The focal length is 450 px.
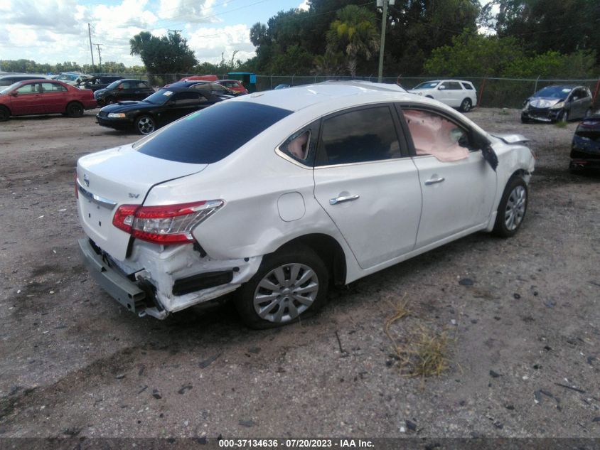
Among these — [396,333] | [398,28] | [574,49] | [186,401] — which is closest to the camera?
[186,401]

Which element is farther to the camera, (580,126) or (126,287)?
(580,126)

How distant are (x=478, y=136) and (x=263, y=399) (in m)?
3.17

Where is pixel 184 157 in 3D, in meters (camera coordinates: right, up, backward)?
(-0.80, 0.47, -3.14)

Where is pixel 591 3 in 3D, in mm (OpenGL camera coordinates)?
(21847, 16647, -33987)

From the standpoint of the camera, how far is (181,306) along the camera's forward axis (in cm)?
279

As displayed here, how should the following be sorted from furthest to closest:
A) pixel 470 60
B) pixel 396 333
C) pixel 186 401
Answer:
pixel 470 60 → pixel 396 333 → pixel 186 401

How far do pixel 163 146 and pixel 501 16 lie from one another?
48.4 metres

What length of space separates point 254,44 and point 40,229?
6524 centimetres

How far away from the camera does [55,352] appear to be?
123 inches

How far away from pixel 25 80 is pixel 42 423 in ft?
60.9

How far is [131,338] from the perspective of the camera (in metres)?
3.26

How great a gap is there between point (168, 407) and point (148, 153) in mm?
1809

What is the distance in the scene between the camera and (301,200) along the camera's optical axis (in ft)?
10.00

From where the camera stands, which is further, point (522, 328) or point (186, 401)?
point (522, 328)

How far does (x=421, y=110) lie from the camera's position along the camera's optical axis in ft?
13.0

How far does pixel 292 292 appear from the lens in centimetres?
325

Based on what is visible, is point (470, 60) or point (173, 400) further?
point (470, 60)

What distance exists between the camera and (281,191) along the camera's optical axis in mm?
2961

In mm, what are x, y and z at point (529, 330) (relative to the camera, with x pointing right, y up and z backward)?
(1695, -775, -3337)

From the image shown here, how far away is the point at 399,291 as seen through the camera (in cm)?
392

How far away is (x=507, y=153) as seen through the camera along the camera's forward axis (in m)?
4.68

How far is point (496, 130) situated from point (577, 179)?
319 inches
